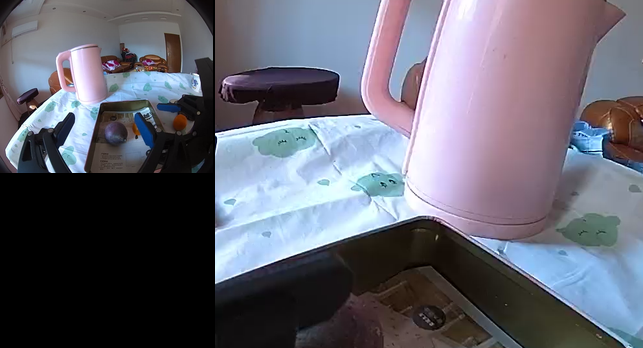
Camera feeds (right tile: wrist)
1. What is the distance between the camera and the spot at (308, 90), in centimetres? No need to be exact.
185
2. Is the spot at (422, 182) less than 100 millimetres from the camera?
no
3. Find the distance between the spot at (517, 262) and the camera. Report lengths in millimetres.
289
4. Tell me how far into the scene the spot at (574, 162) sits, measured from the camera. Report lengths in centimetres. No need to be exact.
42
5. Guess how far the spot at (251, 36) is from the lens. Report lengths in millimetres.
2140
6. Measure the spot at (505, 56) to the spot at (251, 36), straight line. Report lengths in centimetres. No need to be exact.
231
